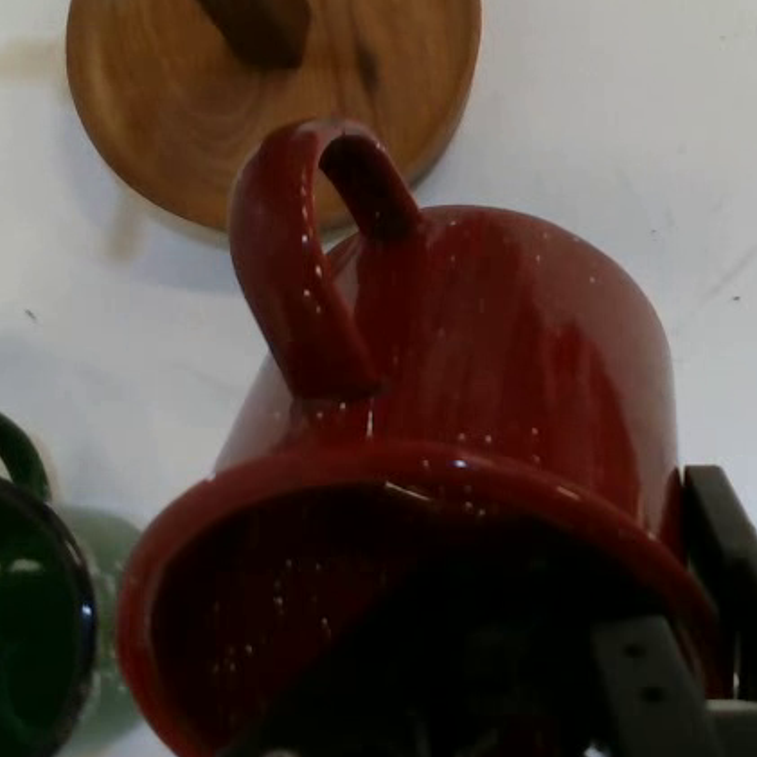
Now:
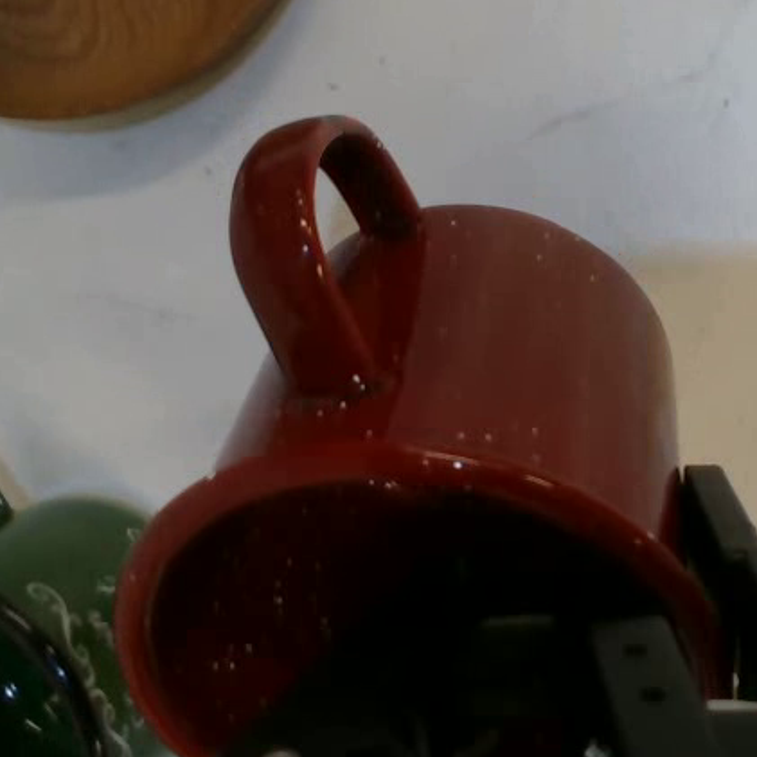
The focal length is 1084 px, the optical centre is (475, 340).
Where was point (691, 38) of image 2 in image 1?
[671, 302]
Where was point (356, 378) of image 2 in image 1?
moved
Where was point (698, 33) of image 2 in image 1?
[677, 300]
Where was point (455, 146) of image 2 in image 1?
hidden
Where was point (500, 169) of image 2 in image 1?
hidden
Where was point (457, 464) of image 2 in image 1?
moved
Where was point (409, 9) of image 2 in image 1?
hidden
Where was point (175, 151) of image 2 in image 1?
hidden
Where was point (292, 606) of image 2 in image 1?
moved
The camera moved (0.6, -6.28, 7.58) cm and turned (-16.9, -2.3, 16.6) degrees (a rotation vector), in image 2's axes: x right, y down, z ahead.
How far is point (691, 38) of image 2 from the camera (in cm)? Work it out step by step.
In image 1: (671, 302)
Lens distortion: small
With the camera's turn undone = (671, 302) rotated by (16.9, 2.3, -16.6) degrees = (661, -95)
Shift in y = -95 - 38 = -133 px
Pixels from centre = -95 - 340 = -435 px
Depth = (focal length * move down - pixels from centre * move ahead) / shift = (1084 * (-6.28) - (-435) * 7.58) / (-133) = (-6807.52 - (-3297.3)) / (-133) = -3510.22 / (-133) = 26.4 cm
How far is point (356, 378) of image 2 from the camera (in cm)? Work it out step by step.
In image 1: it moved, so can't triangulate
Estimated depth: about 13.3 cm
